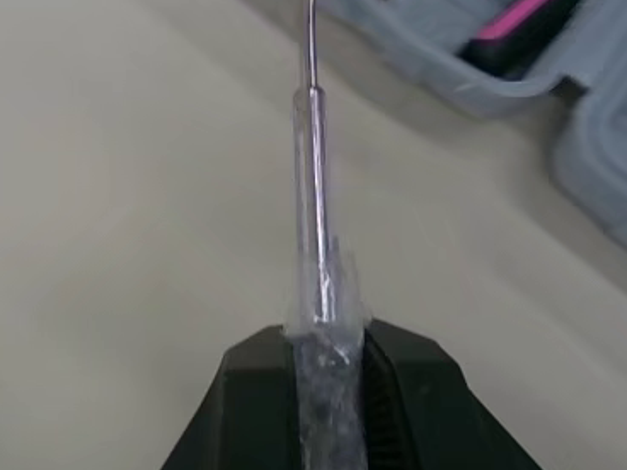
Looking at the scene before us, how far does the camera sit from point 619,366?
15.9 cm

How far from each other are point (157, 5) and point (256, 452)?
13.7cm

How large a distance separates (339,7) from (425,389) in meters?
0.125

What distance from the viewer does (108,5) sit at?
0.170 m

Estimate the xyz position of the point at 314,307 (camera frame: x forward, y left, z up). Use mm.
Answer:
(90, 0, -10)

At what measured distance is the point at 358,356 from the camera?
87 mm

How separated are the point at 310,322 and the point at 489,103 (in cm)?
10.3

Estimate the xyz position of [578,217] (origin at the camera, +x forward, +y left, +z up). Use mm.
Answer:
(169, -65, 4)

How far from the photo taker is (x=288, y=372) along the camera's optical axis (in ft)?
0.256

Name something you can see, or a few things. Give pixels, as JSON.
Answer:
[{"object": "thin screwdriver", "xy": [310, 169]}]

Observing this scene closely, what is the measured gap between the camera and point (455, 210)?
0.541ft

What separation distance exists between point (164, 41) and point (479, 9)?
80 millimetres

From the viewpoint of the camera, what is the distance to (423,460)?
63 millimetres

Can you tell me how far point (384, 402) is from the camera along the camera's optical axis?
0.248 ft

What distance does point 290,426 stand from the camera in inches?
2.67
